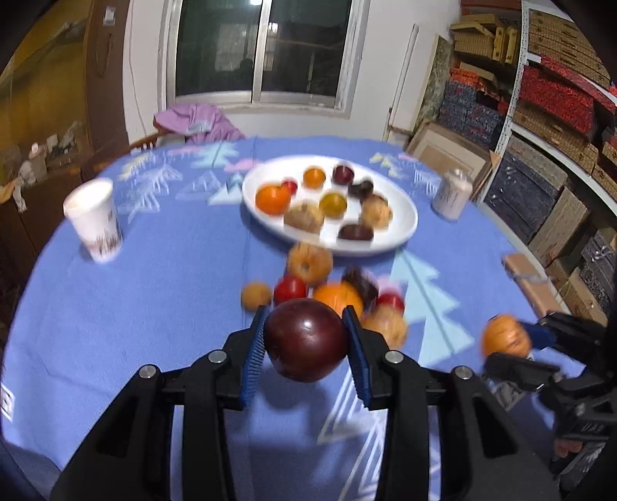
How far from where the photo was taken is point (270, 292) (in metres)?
0.210

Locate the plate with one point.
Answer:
(405,227)

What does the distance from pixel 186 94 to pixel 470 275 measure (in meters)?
1.616

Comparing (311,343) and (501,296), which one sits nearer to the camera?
(311,343)

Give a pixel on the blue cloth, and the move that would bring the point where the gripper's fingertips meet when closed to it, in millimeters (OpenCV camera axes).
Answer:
(154, 289), offset (-157, 2, 80)

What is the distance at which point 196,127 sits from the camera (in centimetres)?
88.8

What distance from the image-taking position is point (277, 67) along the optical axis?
3.613ft

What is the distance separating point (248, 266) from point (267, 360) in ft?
0.356

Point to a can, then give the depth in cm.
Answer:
(451, 195), 36.8 cm

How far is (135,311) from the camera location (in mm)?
186

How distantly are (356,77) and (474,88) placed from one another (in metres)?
0.790

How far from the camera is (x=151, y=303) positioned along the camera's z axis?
198 mm

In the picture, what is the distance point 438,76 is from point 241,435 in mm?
1940

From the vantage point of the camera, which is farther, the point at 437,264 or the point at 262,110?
the point at 262,110

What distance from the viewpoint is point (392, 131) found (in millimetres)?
1424

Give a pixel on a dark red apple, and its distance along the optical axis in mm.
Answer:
(306, 341), 95 mm

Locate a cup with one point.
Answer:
(96,220)

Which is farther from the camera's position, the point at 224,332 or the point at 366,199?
the point at 366,199

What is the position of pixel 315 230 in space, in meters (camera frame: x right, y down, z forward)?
(0.012, -0.027, 0.265)

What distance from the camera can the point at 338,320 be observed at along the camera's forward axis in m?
0.107

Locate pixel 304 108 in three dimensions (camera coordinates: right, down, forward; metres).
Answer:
(-0.006, -0.880, 1.248)

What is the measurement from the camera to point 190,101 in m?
1.106
